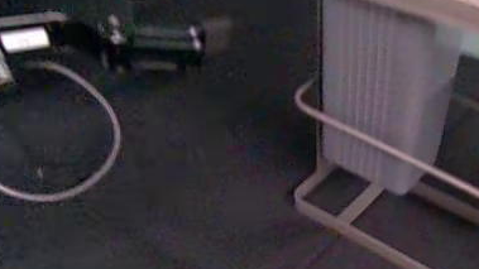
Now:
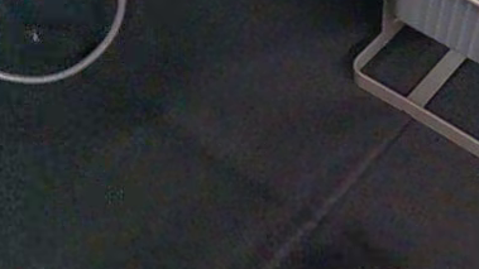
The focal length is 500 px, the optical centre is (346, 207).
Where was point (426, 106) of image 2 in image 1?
[351, 223]
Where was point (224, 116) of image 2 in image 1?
[190, 231]
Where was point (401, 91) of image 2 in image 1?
[331, 212]
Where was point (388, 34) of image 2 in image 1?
[323, 174]
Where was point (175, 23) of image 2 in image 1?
[155, 163]
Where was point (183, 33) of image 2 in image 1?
[161, 170]
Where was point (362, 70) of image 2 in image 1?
[301, 198]
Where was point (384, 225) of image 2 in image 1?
out of view
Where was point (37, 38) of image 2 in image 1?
[42, 173]
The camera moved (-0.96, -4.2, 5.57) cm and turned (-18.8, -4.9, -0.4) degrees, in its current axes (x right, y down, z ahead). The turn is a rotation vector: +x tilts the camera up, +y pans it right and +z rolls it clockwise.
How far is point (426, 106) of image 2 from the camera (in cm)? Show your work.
Same point in image 1: (351, 223)
Lens distortion: small
Without the rotation = (351, 223) rotated by (18.8, 4.9, 0.4) degrees = (396, 54)
Disparity in y = 54 - 106 = -52 px
Pixels from centre = 54 - 207 = -153 px
Depth = (focal length × move down - pixels from centre × move ahead) / disparity = (500 × (-4.2) - (-153) × 5.57) / (-52) = (-2100 - (-852.21)) / (-52) = -1247.79 / (-52) = 24.0 cm
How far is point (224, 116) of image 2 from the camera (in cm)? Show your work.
Same point in image 1: (190, 231)
Lens distortion: small
Without the rotation = (190, 231) rotated by (18.8, 4.9, 0.4) degrees = (231, 63)
Disparity in y = 63 - 116 = -53 px
Pixels from centre = 63 - 207 = -144 px
Depth = (focal length × move down - pixels from centre × move ahead) / disparity = (500 × (-4.2) - (-144) × 5.57) / (-53) = (-2100 - (-802.08)) / (-53) = -1297.92 / (-53) = 24.5 cm
